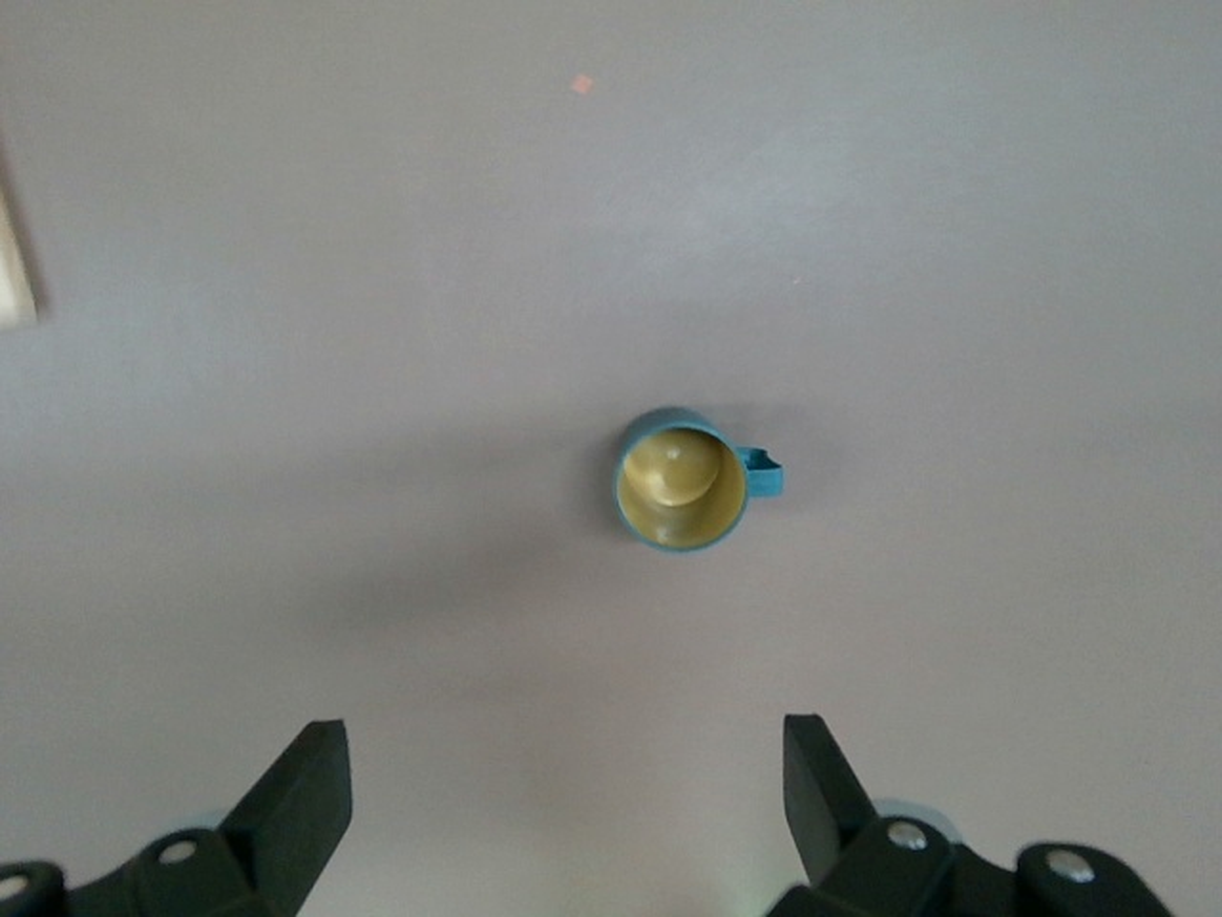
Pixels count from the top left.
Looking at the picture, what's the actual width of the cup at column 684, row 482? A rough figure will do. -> Maybe 9 cm.
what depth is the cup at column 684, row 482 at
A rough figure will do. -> 53 cm.
